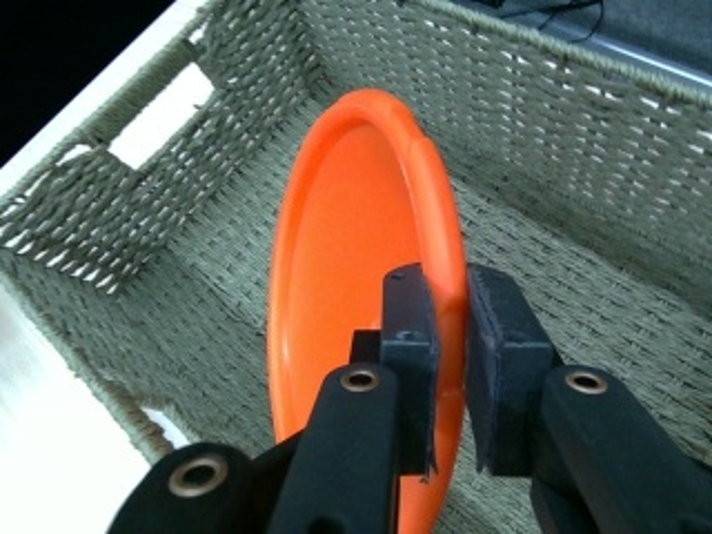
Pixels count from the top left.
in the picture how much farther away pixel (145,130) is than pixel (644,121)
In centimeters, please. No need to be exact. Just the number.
25
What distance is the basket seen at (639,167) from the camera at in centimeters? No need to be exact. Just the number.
25
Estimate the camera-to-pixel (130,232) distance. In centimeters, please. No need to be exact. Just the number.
36
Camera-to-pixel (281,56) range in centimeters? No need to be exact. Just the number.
37
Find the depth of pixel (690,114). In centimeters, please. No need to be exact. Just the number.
20
